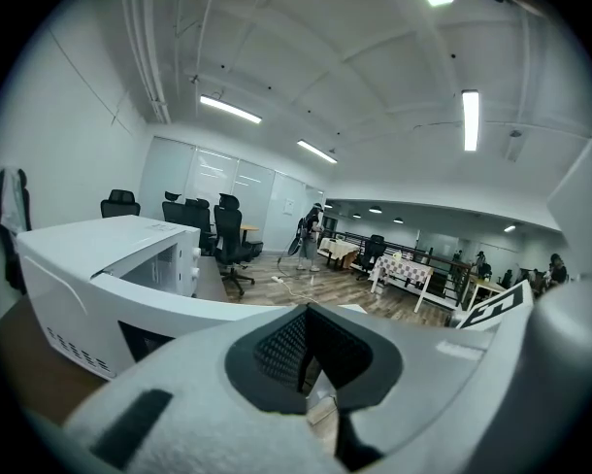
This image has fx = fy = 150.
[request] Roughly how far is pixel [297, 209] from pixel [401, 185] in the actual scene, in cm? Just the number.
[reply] 309.8
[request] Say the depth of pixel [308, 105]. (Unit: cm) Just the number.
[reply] 268.3
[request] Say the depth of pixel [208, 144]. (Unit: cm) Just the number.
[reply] 297.2
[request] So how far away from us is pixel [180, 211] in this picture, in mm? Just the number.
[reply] 2426
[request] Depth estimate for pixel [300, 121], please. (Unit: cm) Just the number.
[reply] 327.5
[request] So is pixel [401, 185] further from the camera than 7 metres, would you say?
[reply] Nope
